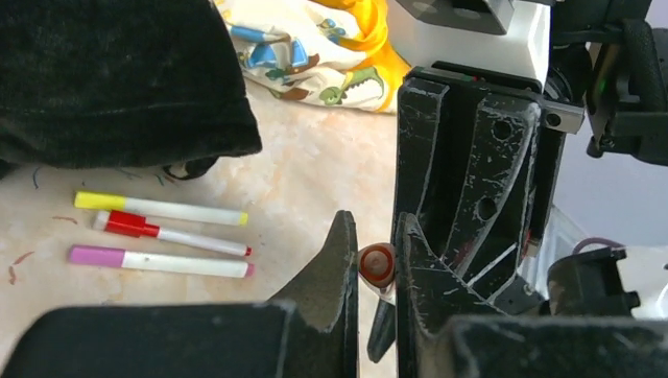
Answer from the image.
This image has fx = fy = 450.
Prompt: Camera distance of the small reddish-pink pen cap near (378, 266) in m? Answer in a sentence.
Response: The small reddish-pink pen cap near (378, 266) sits about 0.125 m away.

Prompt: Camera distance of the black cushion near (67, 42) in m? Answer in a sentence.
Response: The black cushion near (67, 42) sits about 0.223 m away.

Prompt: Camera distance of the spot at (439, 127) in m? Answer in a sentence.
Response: The spot at (439, 127) sits about 0.185 m away.

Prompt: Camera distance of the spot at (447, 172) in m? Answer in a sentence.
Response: The spot at (447, 172) sits about 0.200 m away.

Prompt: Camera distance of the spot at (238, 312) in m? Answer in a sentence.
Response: The spot at (238, 312) sits about 0.044 m away.

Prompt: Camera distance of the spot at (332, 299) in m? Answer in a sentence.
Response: The spot at (332, 299) sits about 0.082 m away.

